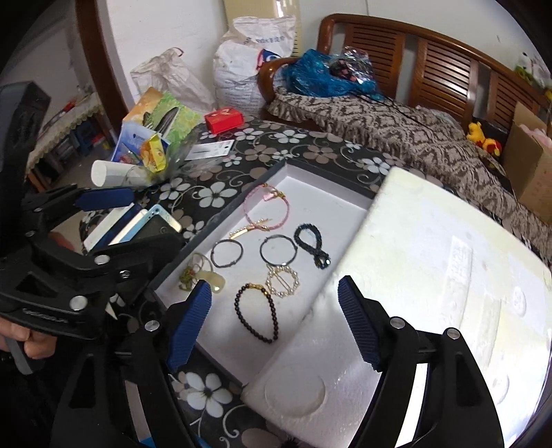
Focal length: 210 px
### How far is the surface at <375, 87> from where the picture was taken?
Around 892 mm.

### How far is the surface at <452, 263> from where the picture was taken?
Around 145 mm.

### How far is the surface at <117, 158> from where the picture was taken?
Around 406 mm.

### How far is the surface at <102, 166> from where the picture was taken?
Around 262 mm.

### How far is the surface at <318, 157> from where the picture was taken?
Around 411 mm.

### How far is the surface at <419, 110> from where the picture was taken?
Around 827 mm.

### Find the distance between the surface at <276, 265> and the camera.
Around 267 mm.

